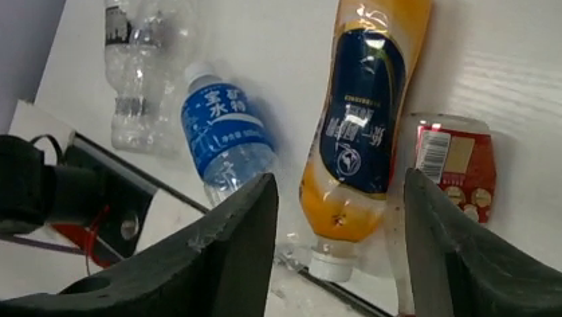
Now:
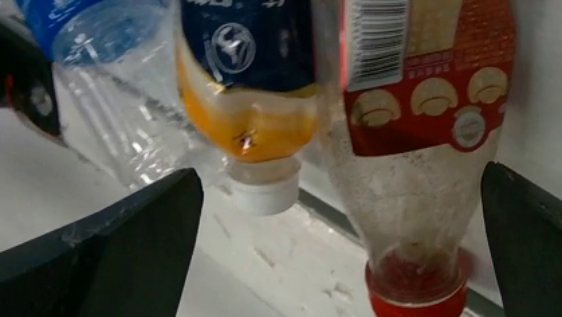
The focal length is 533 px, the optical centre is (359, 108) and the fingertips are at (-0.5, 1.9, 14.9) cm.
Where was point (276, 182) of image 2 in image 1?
[343, 258]
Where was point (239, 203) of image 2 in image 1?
[313, 269]
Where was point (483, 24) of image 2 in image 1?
[481, 165]
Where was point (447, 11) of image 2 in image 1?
[465, 152]
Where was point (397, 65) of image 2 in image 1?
[439, 173]
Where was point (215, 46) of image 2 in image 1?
[340, 159]
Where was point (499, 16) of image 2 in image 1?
[488, 163]
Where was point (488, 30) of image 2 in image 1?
[483, 169]
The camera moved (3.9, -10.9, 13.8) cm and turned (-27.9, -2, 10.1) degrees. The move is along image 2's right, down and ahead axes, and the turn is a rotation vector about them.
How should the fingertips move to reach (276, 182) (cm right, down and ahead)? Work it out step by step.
Same point in image 1: (343, 258)
Lens distortion: small
Corrected for the turn = (343, 258) rotated by (27.9, 2, -10.1) degrees = (365, -7)
Parallax in y = -7 - 182 = -189 px
Pixels from centre = -7 - 108 = -115 px
Depth = (focal length · move down - pixels from centre · move ahead) / parallax = (533 · (-10.9) - (-115) · 13.8) / (-189) = (-5809.7 - (-1587)) / (-189) = -4222.7 / (-189) = 22.3 cm
Right of the camera = (x - centre x) · depth / focal length = (276 - 359) · 22.3 / 533 = -3.5 cm
Down from the camera = (y - centre y) · depth / focal length = (182 - 108) · 22.3 / 533 = 3.1 cm
From the fingertips = (right, down, depth) - fingertips = (-3.5, 3.1, 22.3) - (-0.5, 1.9, 14.9) = (-3.0, 1.2, 7.4) cm
Is that point where the fingertips would close? no
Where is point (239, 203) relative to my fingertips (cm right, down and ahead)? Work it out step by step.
Same point in image 1: (313, 269)
Lens distortion: small
Corrected for the turn = (313, 269) rotated by (27.9, 2, -10.1) degrees = (338, 9)
Parallax in y = 9 - 203 = -194 px
Pixels from centre = 9 - 108 = -99 px
Depth = (focal length · move down - pixels from centre · move ahead) / parallax = (533 · (-10.9) - (-99) · 13.8) / (-194) = (-5809.7 - (-1366.2)) / (-194) = -4443.5 / (-194) = 22.9 cm
Right of the camera = (x - centre x) · depth / focal length = (239 - 359) · 22.9 / 533 = -5.2 cm
Down from the camera = (y - centre y) · depth / focal length = (203 - 108) · 22.9 / 533 = 4.1 cm
From the fingertips = (right, down, depth) - fingertips = (-5.2, 4.1, 22.9) - (-0.5, 1.9, 14.9) = (-4.7, 2.2, 8.0) cm
Is that point where the fingertips would close? no
